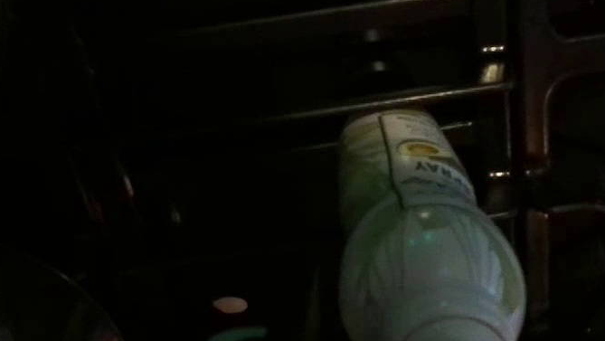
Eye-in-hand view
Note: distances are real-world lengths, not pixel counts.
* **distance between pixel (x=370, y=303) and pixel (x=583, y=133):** 9 inches
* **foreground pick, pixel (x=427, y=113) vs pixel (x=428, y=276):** pixel (x=428, y=276)
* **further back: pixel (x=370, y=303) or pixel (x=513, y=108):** pixel (x=513, y=108)
